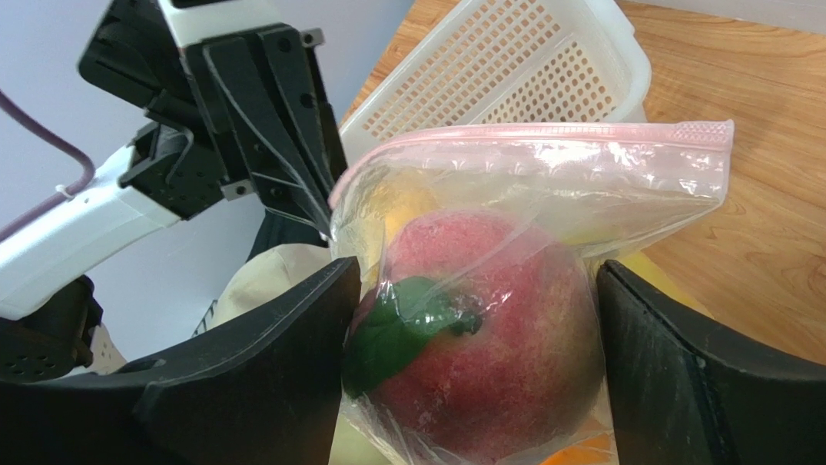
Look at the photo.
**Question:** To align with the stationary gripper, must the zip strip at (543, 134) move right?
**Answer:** No.

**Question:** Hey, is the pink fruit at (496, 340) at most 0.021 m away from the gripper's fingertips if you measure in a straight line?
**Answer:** No.

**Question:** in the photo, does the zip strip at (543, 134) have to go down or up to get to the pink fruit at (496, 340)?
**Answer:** Down.

